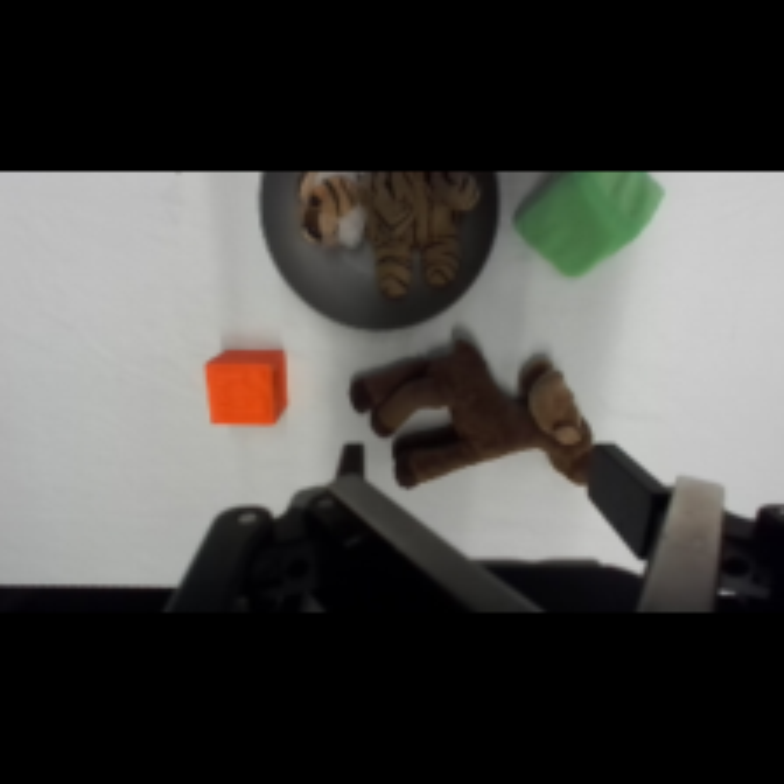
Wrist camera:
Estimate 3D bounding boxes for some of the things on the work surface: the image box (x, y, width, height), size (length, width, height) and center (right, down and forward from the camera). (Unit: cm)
- orange cube: [206, 350, 81, 77]; [6.2, 6.0, 4.6]; [-12.7, -0.7, 38.4] cm
- brown plush toy: [350, 343, 242, 143]; [21.0, 12.8, 5.2]; [7.1, 2.2, 39.0] cm

